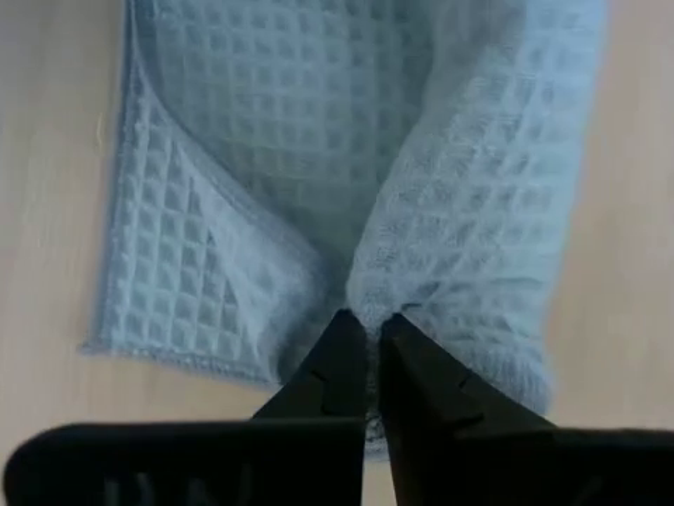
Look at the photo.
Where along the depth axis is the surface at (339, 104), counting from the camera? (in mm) Roughly 132 mm
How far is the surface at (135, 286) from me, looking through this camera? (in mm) Roughly 133 mm
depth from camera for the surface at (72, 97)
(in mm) Roughly 135 mm
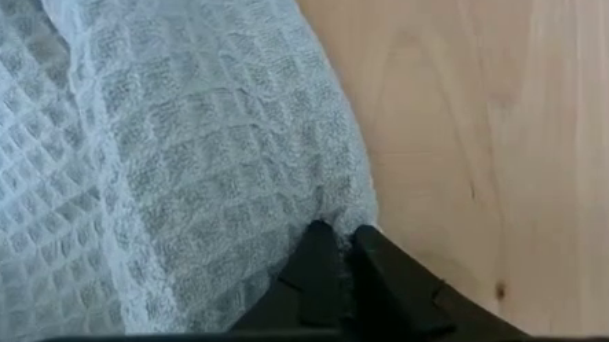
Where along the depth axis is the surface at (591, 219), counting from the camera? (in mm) Roughly 95 mm
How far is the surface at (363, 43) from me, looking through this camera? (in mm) Roughly 99 mm
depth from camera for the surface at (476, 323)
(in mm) Roughly 61 mm
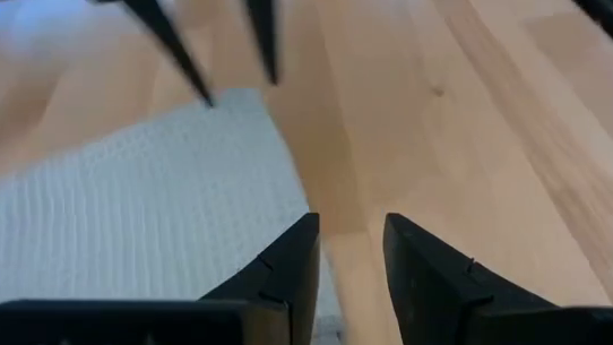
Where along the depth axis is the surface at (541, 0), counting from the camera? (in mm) Roughly 274 mm
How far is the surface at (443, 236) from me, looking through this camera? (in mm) Roughly 182 mm
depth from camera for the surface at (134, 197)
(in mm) Roughly 235 mm
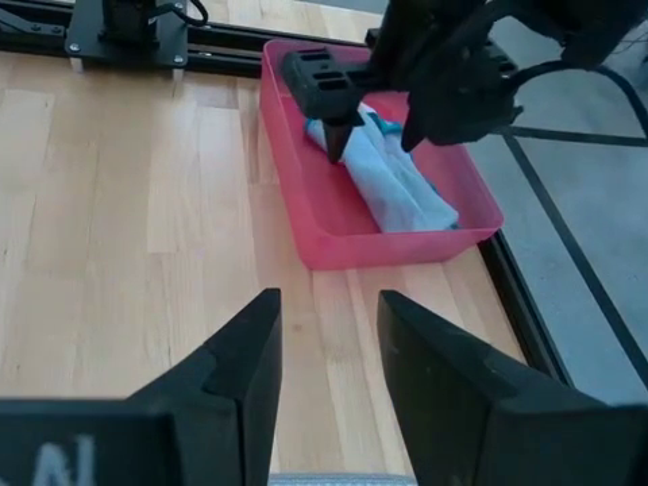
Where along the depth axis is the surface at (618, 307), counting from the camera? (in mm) Roughly 1656 mm
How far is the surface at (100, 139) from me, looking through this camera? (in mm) Roughly 408 mm
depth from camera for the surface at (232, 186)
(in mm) Roughly 425 mm
